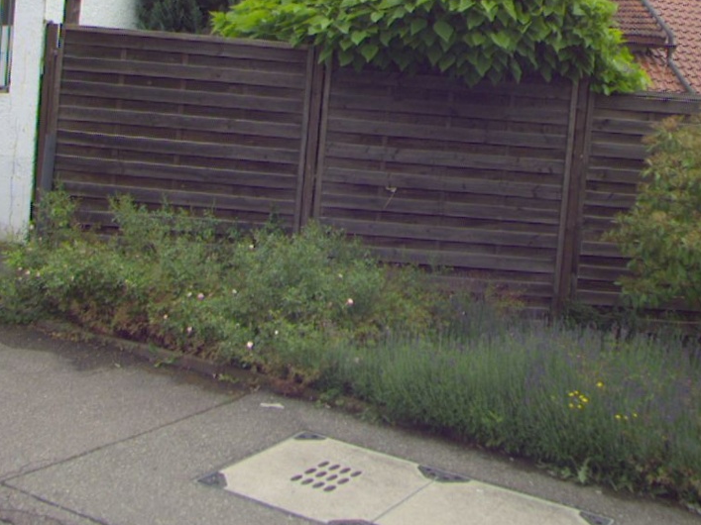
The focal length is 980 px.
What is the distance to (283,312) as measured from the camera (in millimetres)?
5913

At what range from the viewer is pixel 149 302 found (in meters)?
6.13

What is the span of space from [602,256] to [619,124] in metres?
0.91

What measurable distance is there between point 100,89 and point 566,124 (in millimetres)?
3281

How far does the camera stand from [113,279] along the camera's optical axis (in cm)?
616

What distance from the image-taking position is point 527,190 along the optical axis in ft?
22.5

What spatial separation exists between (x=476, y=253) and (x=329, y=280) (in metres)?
1.43

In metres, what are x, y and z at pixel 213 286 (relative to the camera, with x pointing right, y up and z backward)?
(-0.84, -0.14, -6.10)

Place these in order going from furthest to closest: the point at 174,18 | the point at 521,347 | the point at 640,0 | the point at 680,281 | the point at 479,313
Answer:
1. the point at 640,0
2. the point at 174,18
3. the point at 479,313
4. the point at 680,281
5. the point at 521,347

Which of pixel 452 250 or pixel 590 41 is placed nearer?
pixel 590 41

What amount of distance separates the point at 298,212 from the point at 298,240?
74cm

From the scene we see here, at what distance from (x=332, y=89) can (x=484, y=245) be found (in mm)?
1505

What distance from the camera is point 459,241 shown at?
22.8ft

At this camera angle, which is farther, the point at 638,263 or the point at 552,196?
the point at 552,196

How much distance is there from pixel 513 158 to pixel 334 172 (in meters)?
1.27

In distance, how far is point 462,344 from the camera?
5934mm

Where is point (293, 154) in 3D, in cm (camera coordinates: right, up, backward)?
(-39, 73, -682)

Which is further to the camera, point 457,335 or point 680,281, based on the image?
point 457,335

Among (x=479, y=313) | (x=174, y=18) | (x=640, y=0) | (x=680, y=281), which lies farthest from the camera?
(x=640, y=0)

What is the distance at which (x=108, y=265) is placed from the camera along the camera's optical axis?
6104mm

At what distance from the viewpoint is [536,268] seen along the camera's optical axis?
6.94 meters

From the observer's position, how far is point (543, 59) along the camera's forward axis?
6631mm

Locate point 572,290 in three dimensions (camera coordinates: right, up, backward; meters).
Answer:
(1.57, -0.19, -6.92)
